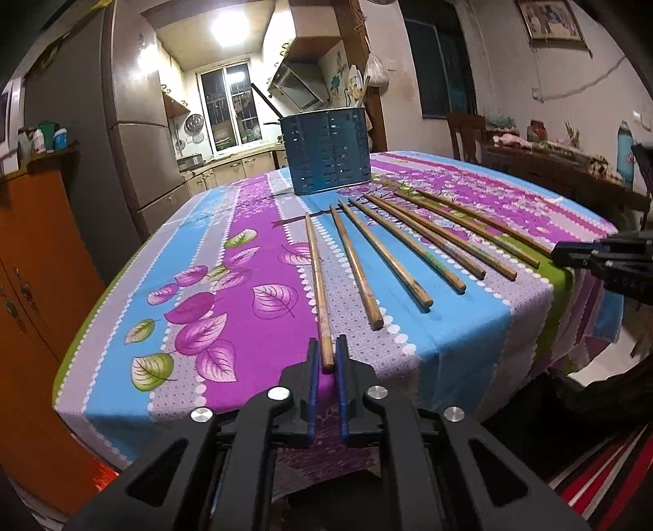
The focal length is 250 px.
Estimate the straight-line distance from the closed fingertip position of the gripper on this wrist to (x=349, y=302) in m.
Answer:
0.044

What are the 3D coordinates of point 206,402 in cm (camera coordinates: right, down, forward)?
(-6.5, 6.7, 11.3)

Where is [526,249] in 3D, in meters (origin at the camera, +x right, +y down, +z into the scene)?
(0.192, -0.028, 0.182)

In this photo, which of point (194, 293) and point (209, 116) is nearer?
point (194, 293)

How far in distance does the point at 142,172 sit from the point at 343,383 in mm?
1049

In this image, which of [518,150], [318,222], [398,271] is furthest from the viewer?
[518,150]

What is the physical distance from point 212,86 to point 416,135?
9.768 ft

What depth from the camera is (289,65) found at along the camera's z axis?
5.655 feet

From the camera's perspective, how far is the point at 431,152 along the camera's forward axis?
165.9 centimetres

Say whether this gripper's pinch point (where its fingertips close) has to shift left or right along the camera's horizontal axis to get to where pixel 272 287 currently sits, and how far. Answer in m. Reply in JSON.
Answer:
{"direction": "left", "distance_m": 0.042}

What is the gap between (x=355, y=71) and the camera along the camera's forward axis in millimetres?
1298

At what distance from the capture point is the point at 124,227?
0.702 meters

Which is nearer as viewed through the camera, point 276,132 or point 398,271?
point 398,271

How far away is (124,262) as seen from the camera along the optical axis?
29.73 inches

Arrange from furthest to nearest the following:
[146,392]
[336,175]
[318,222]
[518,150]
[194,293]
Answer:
[518,150] → [336,175] → [318,222] → [194,293] → [146,392]

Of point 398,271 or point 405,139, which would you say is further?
point 405,139

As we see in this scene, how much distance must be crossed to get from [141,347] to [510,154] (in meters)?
1.349

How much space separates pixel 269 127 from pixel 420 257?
3655mm

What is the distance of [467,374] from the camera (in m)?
0.133

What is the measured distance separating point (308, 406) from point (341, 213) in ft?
0.878

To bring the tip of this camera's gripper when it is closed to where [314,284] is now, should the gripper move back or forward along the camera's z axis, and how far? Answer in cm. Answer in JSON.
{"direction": "forward", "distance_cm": 5.6}

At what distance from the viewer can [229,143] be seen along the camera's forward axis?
10.033ft

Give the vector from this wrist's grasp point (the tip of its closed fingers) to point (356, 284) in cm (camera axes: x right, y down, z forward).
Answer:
(2.2, -3.0, 5.1)

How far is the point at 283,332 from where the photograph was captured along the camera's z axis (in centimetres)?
15.2

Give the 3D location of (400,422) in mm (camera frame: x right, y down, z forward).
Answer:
(22, 42, 62)

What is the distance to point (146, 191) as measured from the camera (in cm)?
74.6

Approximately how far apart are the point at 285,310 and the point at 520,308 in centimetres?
16.3
